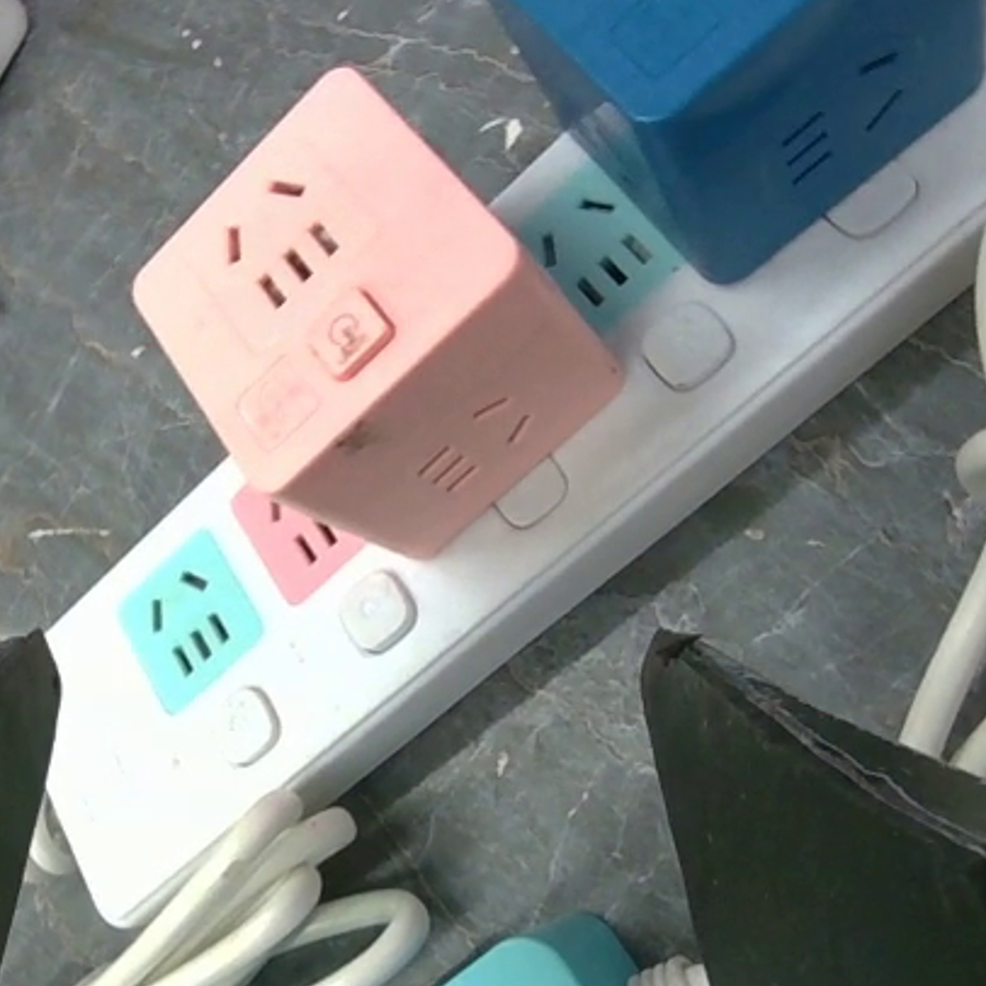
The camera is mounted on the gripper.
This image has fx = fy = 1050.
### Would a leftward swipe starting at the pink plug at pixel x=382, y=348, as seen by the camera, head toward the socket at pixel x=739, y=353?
No.

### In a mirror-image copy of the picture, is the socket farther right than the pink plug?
No.

